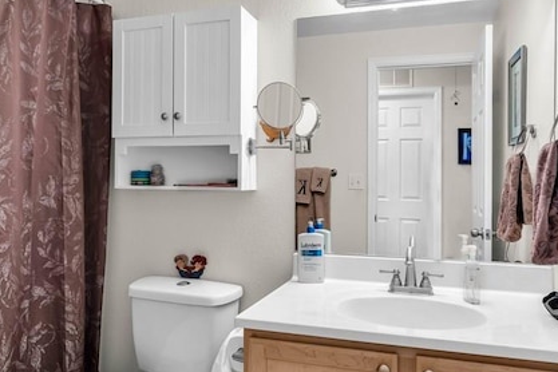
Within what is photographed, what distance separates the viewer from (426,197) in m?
1.66

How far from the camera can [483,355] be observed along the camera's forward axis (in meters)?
1.07

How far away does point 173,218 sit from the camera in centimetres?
198

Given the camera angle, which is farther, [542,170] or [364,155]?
[364,155]

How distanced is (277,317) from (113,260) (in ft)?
3.66

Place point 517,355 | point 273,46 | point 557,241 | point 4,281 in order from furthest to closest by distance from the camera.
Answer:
point 273,46 → point 4,281 → point 557,241 → point 517,355

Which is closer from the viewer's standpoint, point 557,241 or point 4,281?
point 557,241

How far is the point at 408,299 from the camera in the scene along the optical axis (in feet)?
4.87

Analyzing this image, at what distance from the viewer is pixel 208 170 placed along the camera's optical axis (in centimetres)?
196

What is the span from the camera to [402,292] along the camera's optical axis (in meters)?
1.55

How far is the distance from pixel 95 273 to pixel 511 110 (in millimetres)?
1854

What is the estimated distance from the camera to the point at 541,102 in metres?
1.47

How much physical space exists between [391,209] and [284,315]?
65 centimetres

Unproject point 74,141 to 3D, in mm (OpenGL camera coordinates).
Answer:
(-835, 183, -1840)

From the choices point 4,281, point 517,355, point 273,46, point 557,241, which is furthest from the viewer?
point 273,46

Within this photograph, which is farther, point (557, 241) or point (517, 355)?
point (557, 241)

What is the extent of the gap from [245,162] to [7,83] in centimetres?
88

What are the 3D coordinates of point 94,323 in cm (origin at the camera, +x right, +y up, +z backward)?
(-84, -63, -205)

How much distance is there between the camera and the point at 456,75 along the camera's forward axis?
5.30ft

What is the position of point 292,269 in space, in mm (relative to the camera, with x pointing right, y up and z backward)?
(58, -344, -1813)

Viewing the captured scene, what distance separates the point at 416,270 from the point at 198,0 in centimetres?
145

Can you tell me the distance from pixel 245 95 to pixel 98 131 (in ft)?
2.39

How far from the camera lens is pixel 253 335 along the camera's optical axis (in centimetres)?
129
